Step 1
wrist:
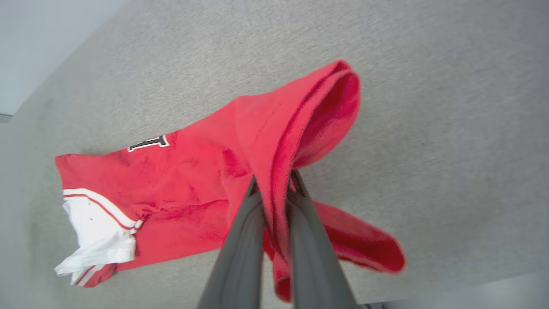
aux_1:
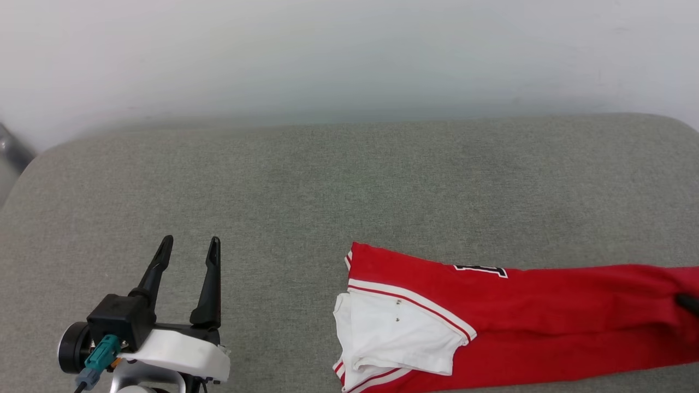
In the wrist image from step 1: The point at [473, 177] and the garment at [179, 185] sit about 28 centimetres from each other.
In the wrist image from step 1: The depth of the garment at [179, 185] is 24 centimetres.
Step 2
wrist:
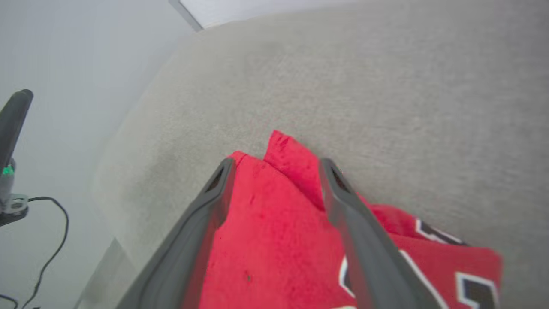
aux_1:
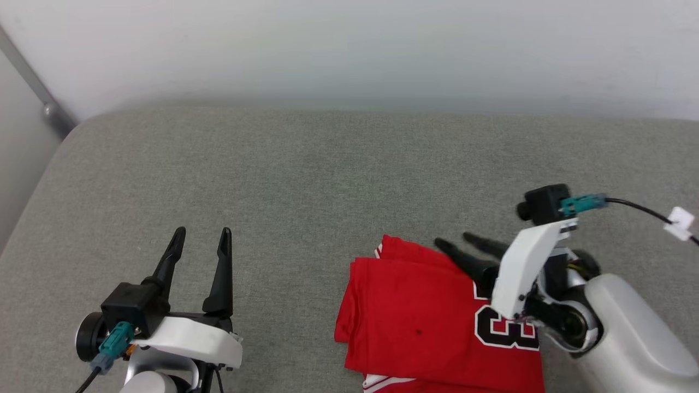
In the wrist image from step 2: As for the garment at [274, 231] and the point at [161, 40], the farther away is the point at [161, 40].
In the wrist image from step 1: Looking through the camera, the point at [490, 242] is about 15 centimetres away.
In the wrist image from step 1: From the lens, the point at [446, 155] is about 16 centimetres away.
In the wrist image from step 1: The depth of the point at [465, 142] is 16 centimetres.
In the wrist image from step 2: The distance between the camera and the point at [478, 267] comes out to 10 centimetres.
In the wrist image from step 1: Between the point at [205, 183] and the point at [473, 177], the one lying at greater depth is the point at [205, 183].
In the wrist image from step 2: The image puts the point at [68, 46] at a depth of 55 centimetres.
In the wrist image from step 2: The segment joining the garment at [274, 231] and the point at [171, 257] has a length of 12 centimetres.
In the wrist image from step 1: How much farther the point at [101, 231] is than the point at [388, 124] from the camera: 10 centimetres.
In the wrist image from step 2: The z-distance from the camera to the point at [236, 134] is 27 centimetres.
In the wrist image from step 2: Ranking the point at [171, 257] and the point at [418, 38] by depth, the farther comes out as the point at [418, 38].
